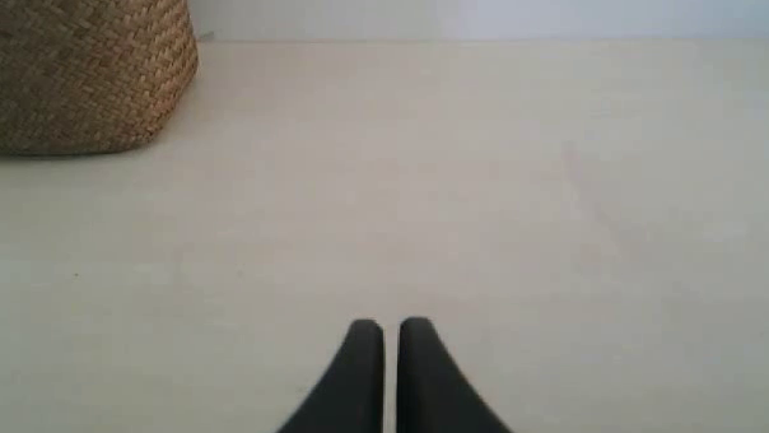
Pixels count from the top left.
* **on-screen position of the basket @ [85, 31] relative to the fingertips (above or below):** Above.
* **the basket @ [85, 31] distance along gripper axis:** 0.344 m.
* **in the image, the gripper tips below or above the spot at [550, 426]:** Above.
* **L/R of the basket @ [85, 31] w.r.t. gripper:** Left.
